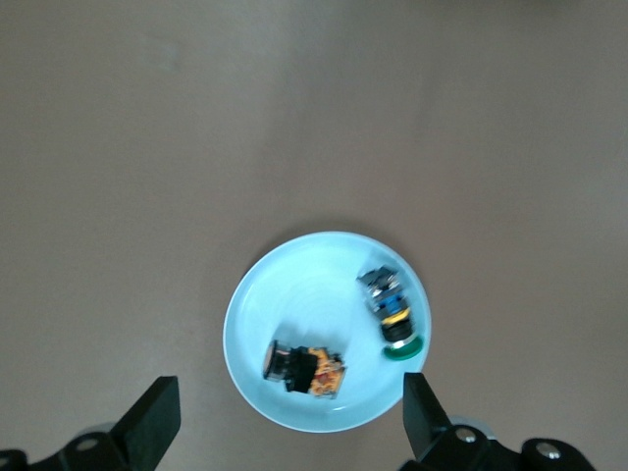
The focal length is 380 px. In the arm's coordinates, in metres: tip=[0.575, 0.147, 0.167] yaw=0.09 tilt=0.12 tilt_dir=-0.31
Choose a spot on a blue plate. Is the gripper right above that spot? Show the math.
Blue plate: pixel (299, 298)
Spot straight below the gripper: (282, 282)
Error right in the image ≈ 0.015 m
Error up in the image ≈ -0.015 m
Image right, in the arm's axes = (cos(yaw), sin(yaw)) = (cos(0.09), sin(0.09)) = (0.996, 0.090)
Image up, in the arm's axes = (-sin(yaw), cos(yaw)) = (-0.090, 0.996)
Move = error right * image right + error up * image up = 0.015 * (0.996, 0.090) + (-0.015) * (-0.090, 0.996) = (0.016, -0.014) m
Goal = tip + move = (0.575, 0.147) + (0.016, -0.014) = (0.591, 0.133) m
Length of the move = sqrt(0.016^2 + (-0.014)^2) = 0.021 m
Lined up (within 0.02 m)? 0.021 >= 0.02, so no
